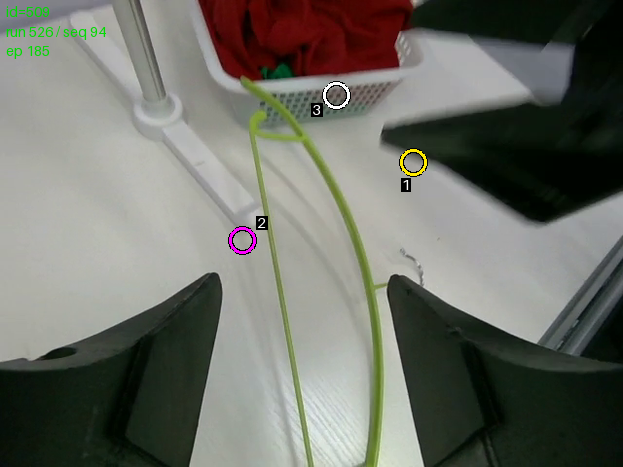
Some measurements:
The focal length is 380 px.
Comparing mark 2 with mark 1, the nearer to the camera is mark 2.
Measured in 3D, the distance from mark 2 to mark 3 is 201 mm.
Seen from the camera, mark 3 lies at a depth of 443 mm.
